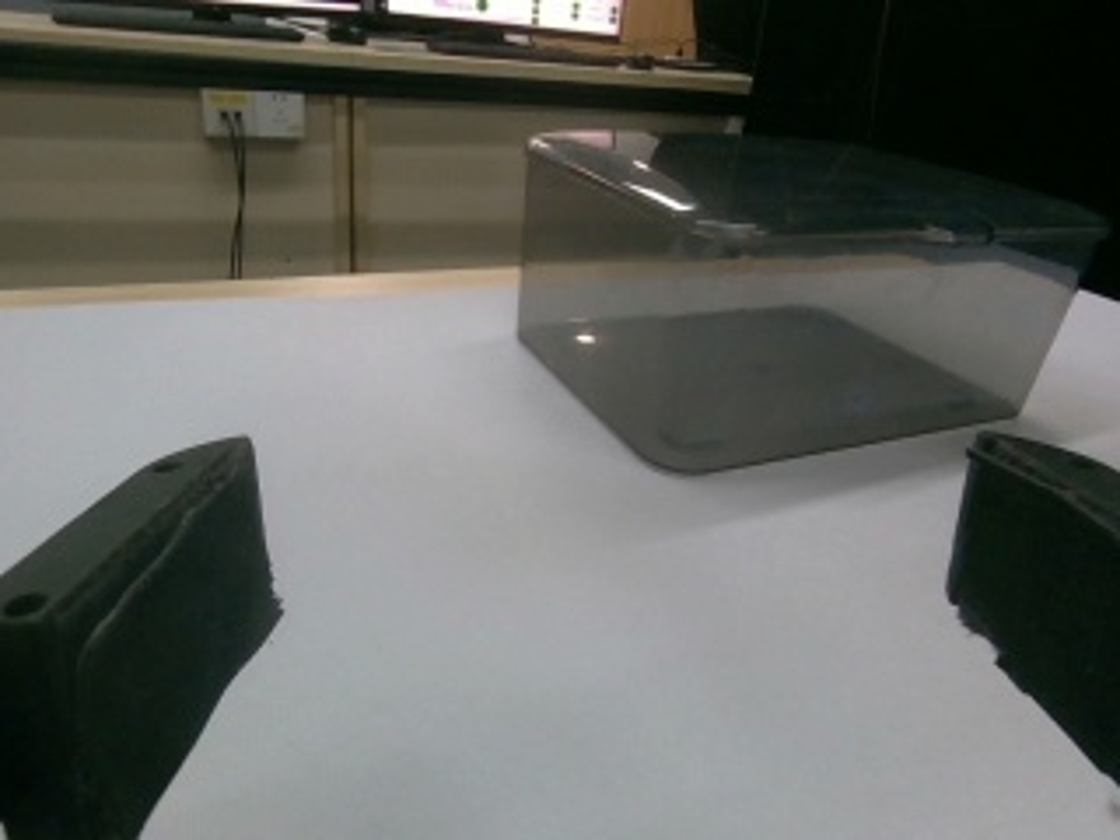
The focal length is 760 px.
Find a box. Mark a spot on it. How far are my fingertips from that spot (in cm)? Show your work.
Where the fingertips would meet: at (597, 471), depth ~ 11.4 cm
Box: at (789, 299), depth ~ 27.7 cm
Forward = object depth - fingertip depth = 27.7 - 11.4 = 16.3 cm
Right of the fingertips ~ 8.4 cm
Down from the fingertips ~ -5.2 cm
Straight-line distance = sqrt(forward**2 + right**2 + down**2) = sqrt(16.3**2 + 8.4**2 + (-5.2)**2) = 19.1 cm
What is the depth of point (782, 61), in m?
1.387
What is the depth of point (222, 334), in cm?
38.1
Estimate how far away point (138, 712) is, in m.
0.066
